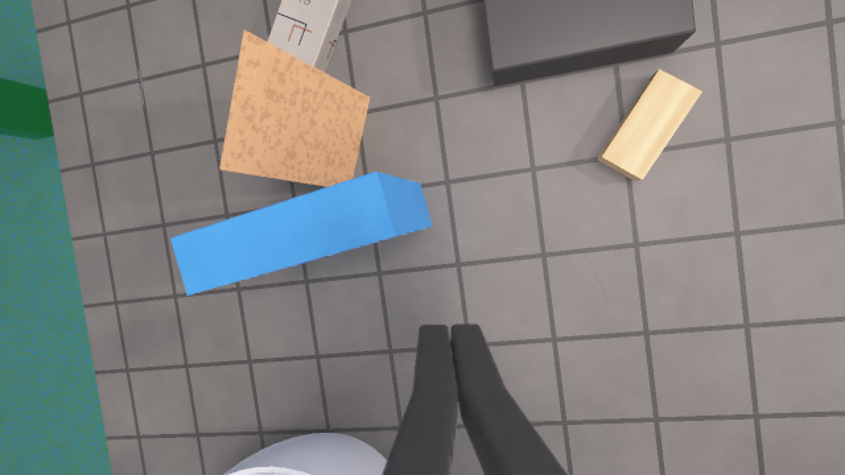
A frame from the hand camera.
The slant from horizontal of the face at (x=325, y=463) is 85 degrees.
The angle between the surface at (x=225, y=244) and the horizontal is 0 degrees.
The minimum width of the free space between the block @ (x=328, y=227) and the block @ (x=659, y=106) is 8.7 cm.
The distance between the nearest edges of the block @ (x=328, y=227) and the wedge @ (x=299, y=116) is 0.7 cm.
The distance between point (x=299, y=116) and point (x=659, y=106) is 15.9 cm.
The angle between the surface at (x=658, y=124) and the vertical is 90 degrees.
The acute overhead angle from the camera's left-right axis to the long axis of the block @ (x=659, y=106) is 59 degrees.
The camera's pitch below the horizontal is 78 degrees.
